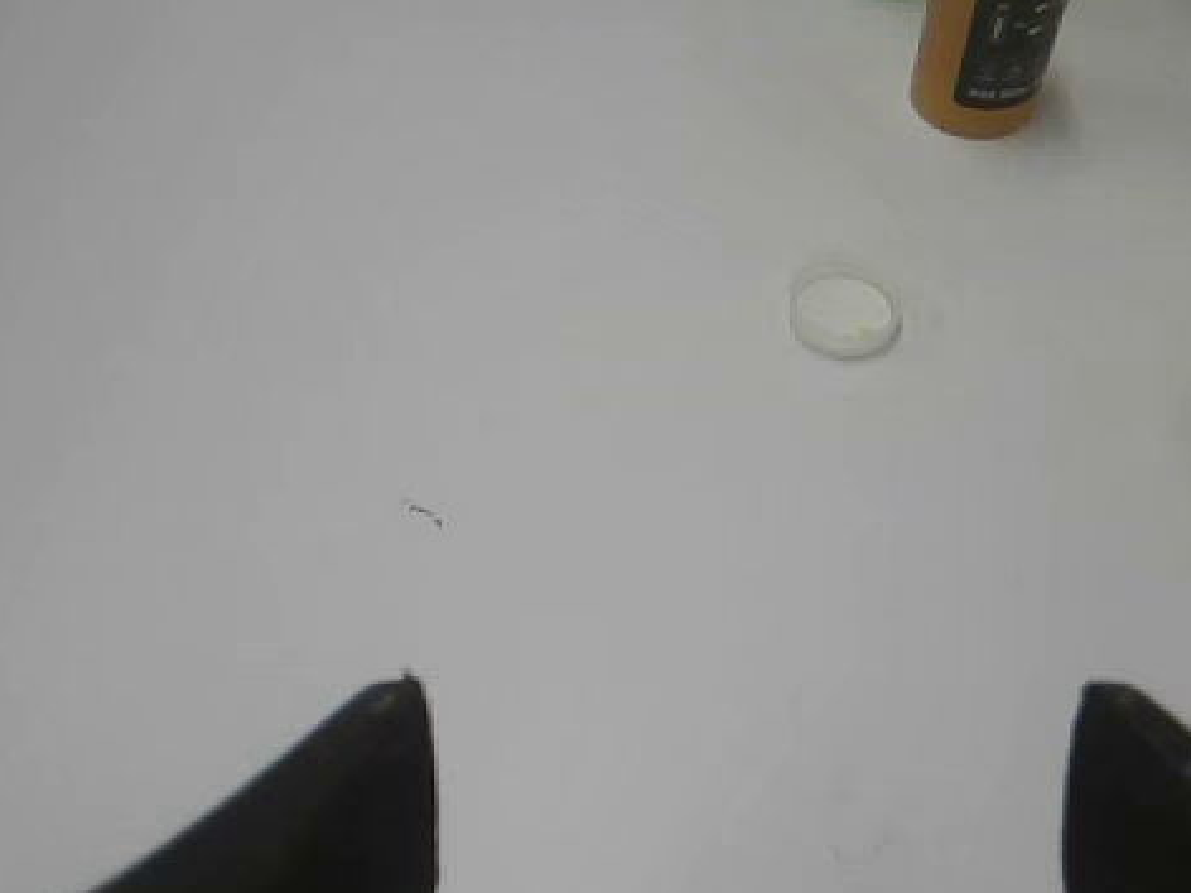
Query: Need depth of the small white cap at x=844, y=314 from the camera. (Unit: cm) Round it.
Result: about 44 centimetres
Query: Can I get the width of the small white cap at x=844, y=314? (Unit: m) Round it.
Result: about 0.04 metres
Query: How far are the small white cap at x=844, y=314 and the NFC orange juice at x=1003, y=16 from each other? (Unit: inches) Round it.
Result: about 5 inches
